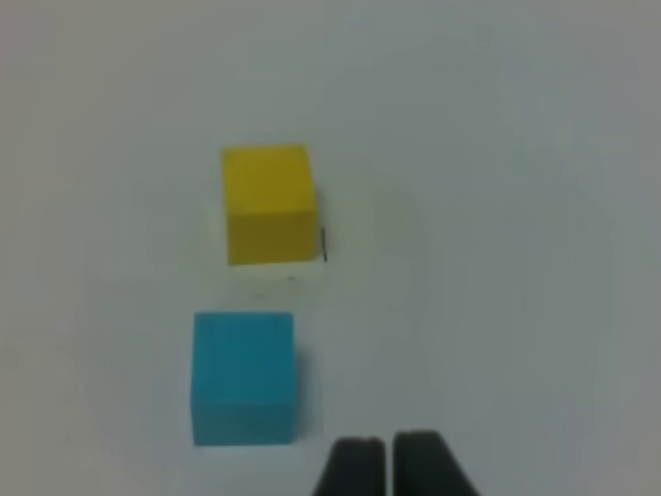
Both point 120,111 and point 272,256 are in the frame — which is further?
point 120,111

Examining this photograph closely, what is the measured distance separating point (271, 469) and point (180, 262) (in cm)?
11.4

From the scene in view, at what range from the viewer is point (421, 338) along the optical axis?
408mm

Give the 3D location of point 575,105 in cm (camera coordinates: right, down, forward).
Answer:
(13.7, -8.0, 51.4)

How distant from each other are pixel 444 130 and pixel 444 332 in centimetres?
13.3

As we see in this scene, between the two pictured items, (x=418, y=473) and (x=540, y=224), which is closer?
(x=418, y=473)

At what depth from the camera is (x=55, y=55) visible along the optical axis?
0.517 meters

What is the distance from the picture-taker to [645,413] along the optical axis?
38.9 centimetres

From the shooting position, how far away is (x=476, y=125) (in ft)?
1.638

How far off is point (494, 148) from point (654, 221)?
8.9 cm

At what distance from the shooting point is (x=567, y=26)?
56.0 centimetres

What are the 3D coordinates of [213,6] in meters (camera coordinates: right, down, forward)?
(-0.070, -0.144, 0.553)

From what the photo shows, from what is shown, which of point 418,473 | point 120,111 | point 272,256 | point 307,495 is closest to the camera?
point 418,473

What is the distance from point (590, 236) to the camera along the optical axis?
0.452 meters

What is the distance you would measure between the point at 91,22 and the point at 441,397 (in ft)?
1.008

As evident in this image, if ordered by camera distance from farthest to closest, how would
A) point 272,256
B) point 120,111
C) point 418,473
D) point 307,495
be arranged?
point 120,111
point 272,256
point 307,495
point 418,473

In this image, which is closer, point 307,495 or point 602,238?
point 307,495

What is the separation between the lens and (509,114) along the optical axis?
50.6cm

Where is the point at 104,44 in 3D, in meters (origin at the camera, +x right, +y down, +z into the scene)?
(-0.128, -0.115, 0.525)

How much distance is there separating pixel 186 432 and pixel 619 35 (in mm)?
360

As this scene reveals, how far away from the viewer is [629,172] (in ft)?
1.579

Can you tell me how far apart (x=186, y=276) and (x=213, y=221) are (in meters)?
0.035

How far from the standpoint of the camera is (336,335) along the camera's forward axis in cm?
40.6
